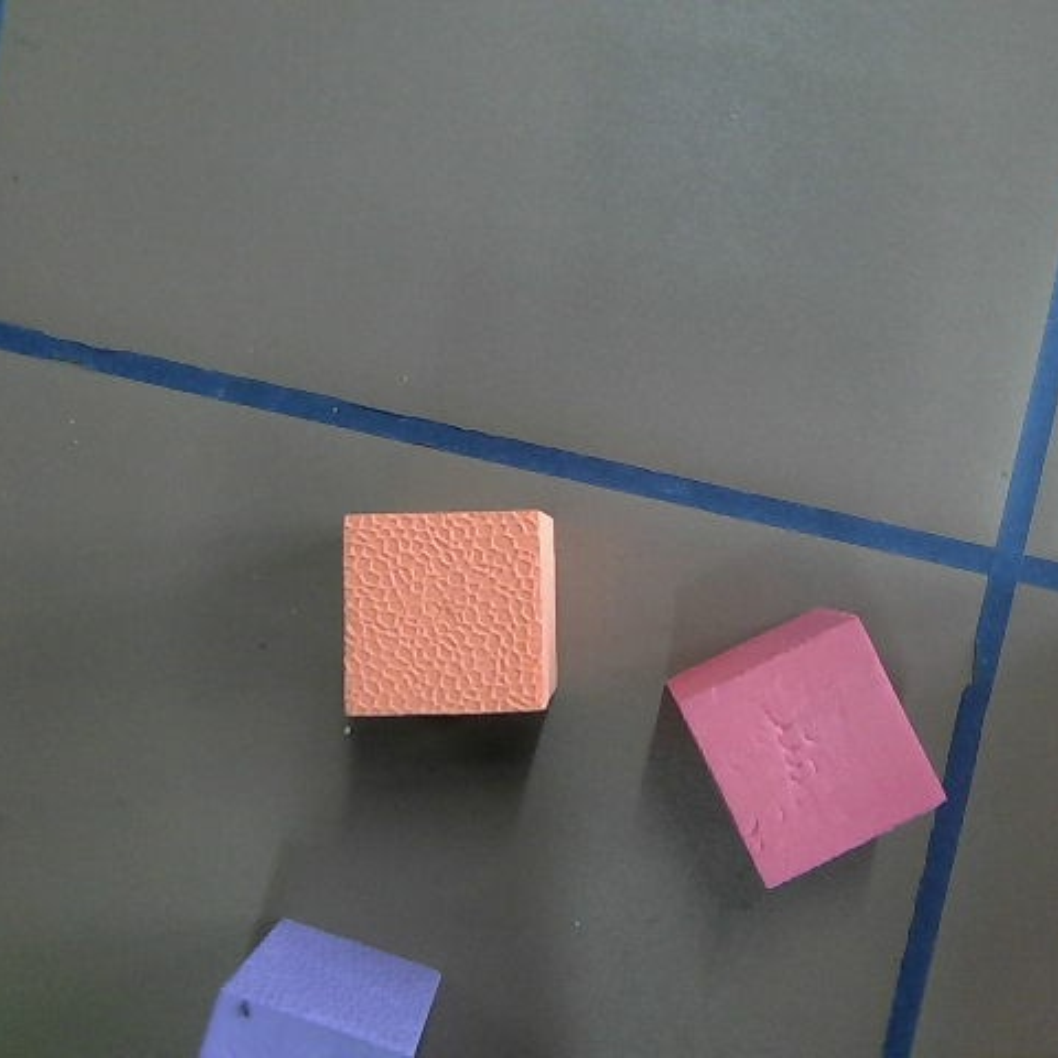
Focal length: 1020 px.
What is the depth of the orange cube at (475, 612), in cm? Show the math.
Actual span ≈ 6.3 cm
Edges: (345, 615), (554, 611)
Span in the image = √((554 - 345)² + (615 - 611)²) = 209 px
Distance = focal length · actual span / span in the image = 1020 · 6.3 / 209 = 30.7 cm
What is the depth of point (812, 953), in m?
0.358
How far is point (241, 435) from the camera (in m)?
0.367
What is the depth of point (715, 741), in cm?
30.3
